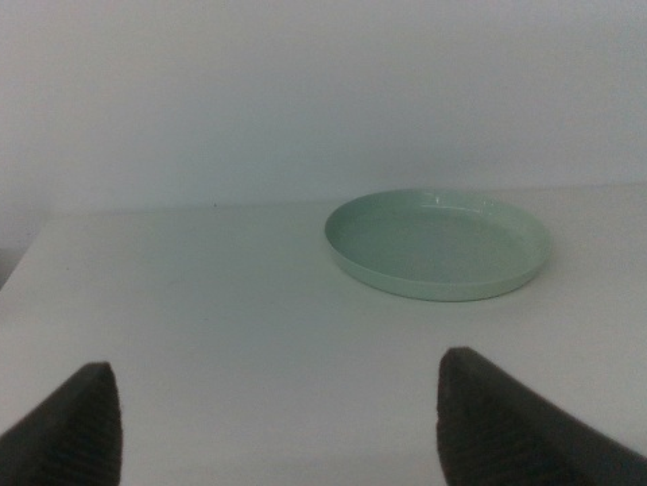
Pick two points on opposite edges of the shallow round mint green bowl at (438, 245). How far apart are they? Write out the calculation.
Physical size: about 18.2 cm
Edges: (330, 245), (549, 245)
Size in the image = 549 - 330 = 219 px
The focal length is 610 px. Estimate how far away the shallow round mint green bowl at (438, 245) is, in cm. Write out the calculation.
Distance = focal length * physical size / size in the image = 610 * 18.2 / 219 = 50.7 cm
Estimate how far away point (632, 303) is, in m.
0.455
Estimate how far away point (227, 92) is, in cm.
60.6
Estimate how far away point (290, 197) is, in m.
0.661
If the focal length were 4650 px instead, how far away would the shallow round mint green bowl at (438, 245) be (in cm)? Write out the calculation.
Distance = focal length * physical size / size in the image = 4650 * 18.2 / 219 = 386.4 cm
